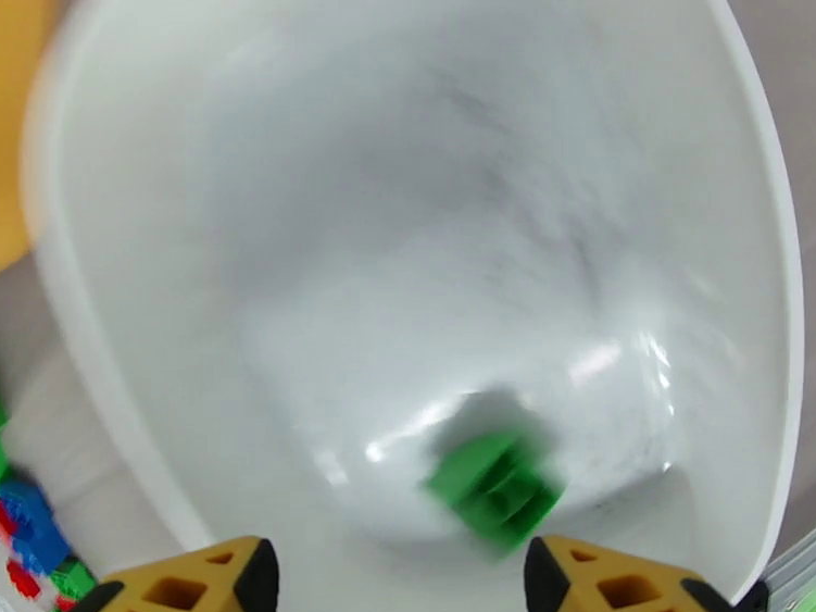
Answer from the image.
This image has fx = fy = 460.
which way to nudge the arm for the green lego at [488, 481], left or right
=> right
tcp to the green lego at [488, 481] along the approach axis, how far
(in centimeters)
=> 5.0 cm
